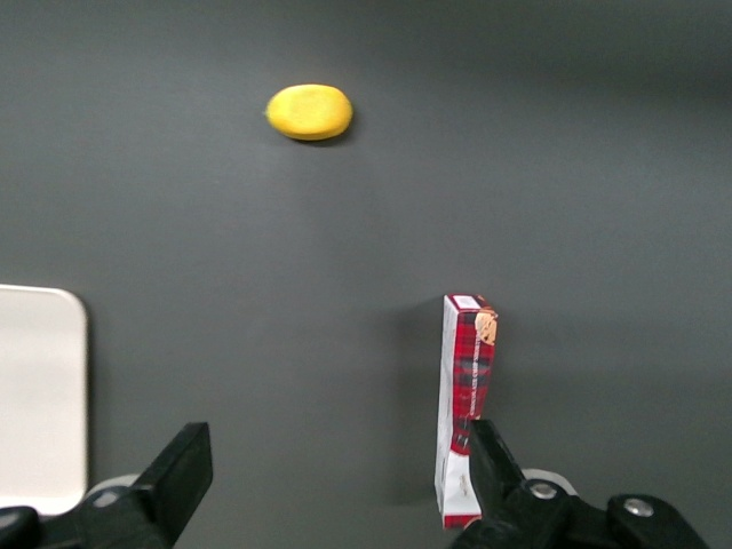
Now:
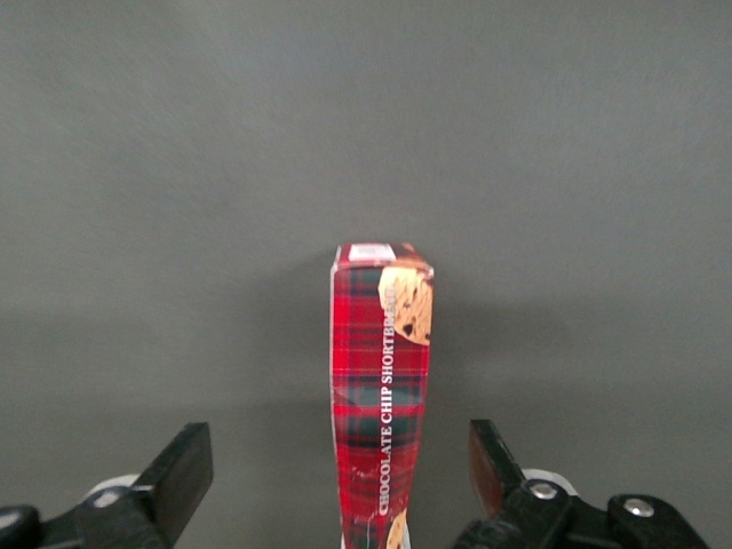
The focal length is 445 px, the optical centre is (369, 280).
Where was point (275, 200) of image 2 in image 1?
[417, 265]
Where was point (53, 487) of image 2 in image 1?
[296, 403]
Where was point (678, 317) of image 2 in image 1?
[623, 332]
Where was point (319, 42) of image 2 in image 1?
[444, 191]
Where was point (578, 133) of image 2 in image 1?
[571, 235]
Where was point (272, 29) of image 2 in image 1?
[422, 185]
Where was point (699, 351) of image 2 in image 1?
[635, 351]
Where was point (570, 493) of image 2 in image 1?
on the gripper
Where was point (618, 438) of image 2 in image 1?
[588, 396]
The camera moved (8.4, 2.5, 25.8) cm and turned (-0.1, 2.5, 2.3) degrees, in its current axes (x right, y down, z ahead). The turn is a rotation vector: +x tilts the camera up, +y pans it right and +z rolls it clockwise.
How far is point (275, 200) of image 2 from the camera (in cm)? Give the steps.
Match in image 1: (417, 265)
Lens distortion: small
Corrected for the turn = (417, 265) rotated by (0.1, -2.5, -2.3) degrees = (397, 263)
Disparity in x = 397 − 275 = 122 px
Pixels from centre = 397 − 369 = 28 px
Depth = (focal length × move right − pixels from centre × move ahead) / disparity = (445 × 8.4 − 28 × 25.8) / 122 = (3738 − 722.4) / 122 = 3015.6 / 122 = 24.7 cm
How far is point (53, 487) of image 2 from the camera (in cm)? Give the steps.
Match in image 1: (296, 403)
Lens distortion: small
Corrected for the turn = (296, 403) rotated by (0.1, -2.5, -2.3) degrees = (281, 406)
Disparity in x = 281 − 53 = 228 px
Pixels from centre = 281 − 369 = -88 px
Depth = (focal length × move right − pixels from centre × move ahead) / disparity = (445 × 8.4 − (-88) × 25.8) / 228 = (3738 − (-2270.4)) / 228 = 6008.4 / 228 = 26.4 cm
